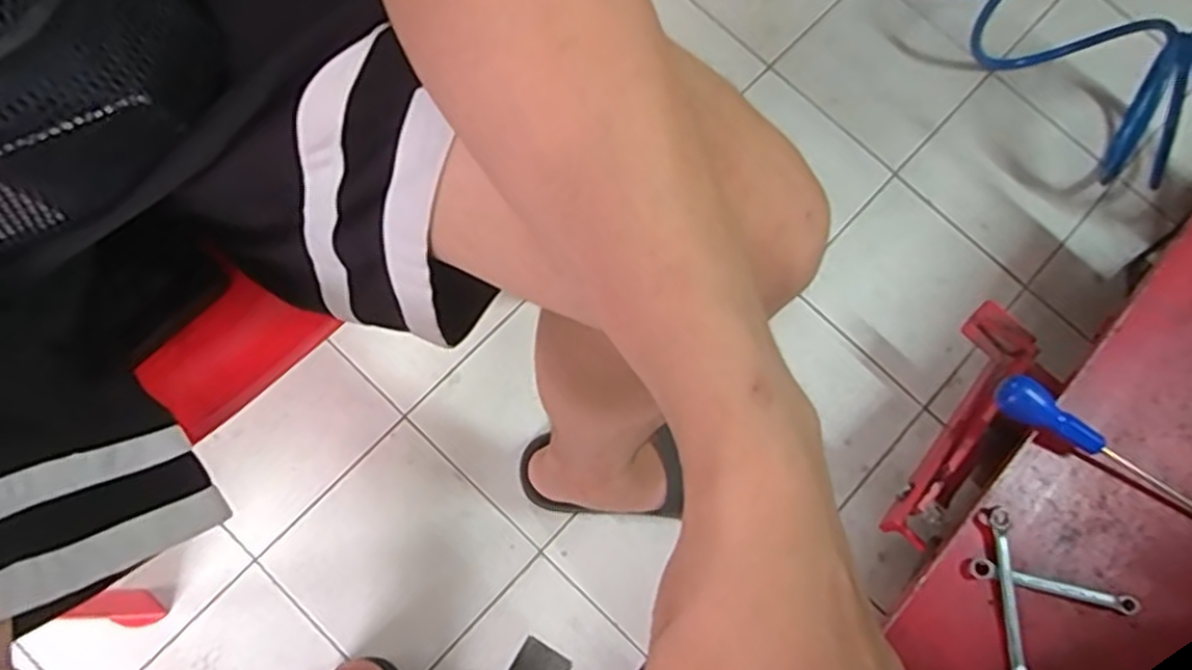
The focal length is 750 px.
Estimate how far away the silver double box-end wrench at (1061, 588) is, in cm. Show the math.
Edge pixels: (965, 565), (1140, 607)
Physical size across the view ≈ 14.4 cm
Size in pixels = √((1140 - 965)² + (607 - 565)²) = 180 px
Distance from the camera = focal length × physical size / size in pixels = 750 × 14.4 / 180 = 60.0 cm
